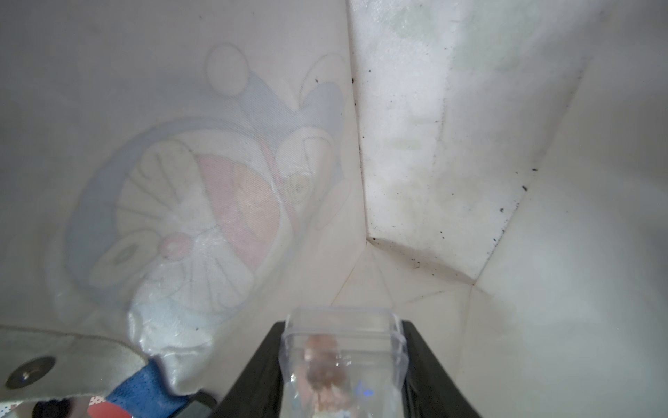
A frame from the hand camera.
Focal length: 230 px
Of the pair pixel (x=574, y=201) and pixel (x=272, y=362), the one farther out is pixel (x=574, y=201).
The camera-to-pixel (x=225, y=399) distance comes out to 6.2 cm.
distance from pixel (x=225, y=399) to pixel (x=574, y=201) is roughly 24.5 cm
